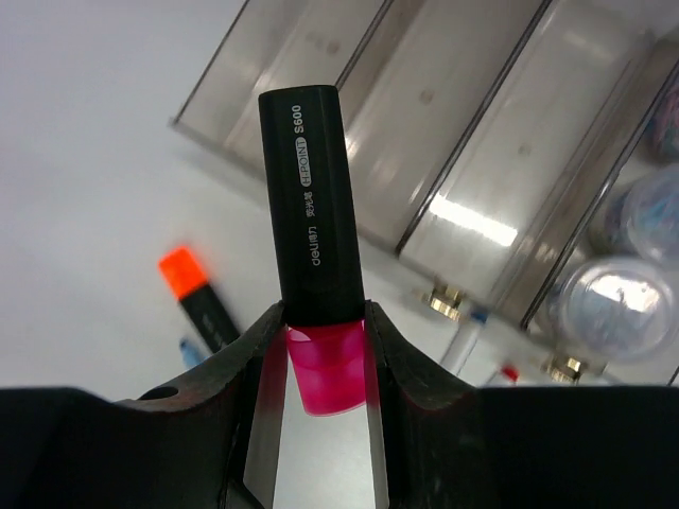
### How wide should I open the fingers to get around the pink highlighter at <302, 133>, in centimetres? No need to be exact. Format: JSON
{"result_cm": 3}

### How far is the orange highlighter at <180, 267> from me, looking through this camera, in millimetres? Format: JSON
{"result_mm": 304}

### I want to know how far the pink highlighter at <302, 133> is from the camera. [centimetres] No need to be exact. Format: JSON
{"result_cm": 13}

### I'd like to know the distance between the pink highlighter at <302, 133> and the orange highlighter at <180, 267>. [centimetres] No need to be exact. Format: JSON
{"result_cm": 21}

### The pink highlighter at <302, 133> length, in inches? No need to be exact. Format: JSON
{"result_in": 4}

